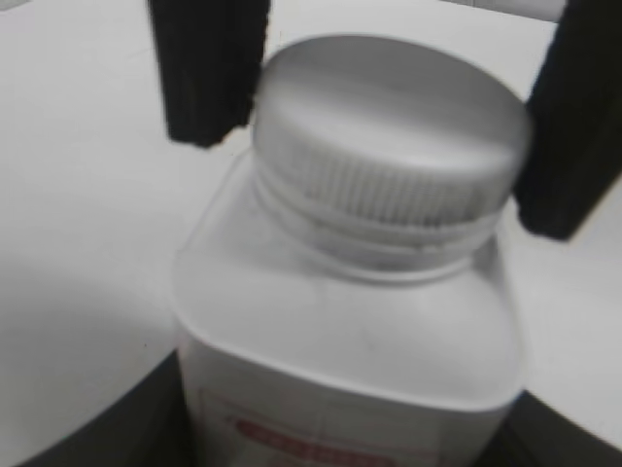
Q1. Farther one, pixel (232, 159) or pixel (169, 237)?
A1. Pixel (232, 159).

Q2. Distance of pixel (534, 337) from the lens? No need to be exact.
A2. 16 centimetres.

Q3. Please tell me the depth of pixel (9, 169) as seen from the camera. No need to be exact.
A3. 19 centimetres.

